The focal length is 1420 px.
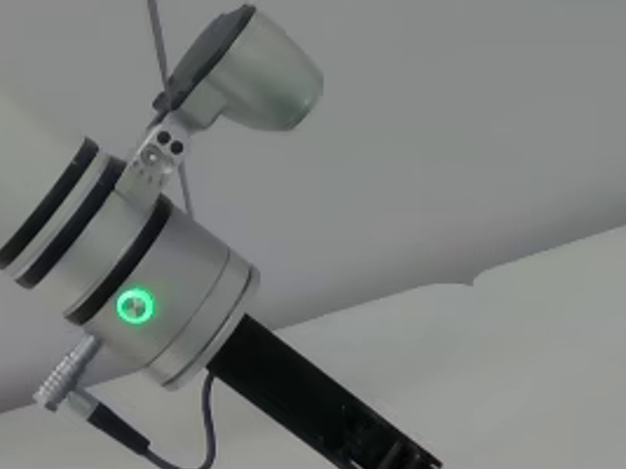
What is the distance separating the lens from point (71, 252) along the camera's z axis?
511 millimetres

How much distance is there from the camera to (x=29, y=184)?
50.4 centimetres

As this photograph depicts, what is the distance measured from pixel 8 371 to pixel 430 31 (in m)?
0.332

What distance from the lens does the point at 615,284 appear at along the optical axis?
0.897 metres

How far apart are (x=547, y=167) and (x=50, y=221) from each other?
51.9 centimetres

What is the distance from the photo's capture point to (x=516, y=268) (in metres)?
0.956

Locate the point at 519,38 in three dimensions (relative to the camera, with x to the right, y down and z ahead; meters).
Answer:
(0.134, -0.127, 0.916)

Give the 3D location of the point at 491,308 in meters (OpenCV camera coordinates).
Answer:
(0.112, 0.046, 0.892)

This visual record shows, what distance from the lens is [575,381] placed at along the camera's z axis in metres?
0.771

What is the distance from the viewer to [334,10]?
2.823 feet

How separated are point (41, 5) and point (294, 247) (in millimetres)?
226

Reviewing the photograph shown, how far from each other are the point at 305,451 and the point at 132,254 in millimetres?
256

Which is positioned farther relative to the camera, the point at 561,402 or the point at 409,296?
the point at 409,296

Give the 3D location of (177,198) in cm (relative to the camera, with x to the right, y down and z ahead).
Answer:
(-8.3, -2.2, 86.7)

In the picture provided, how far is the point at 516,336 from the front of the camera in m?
0.845

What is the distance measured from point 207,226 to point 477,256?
19.5 centimetres

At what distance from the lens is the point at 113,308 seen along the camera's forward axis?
520mm

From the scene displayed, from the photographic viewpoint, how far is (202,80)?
1.777ft

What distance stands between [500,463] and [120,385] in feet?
0.885
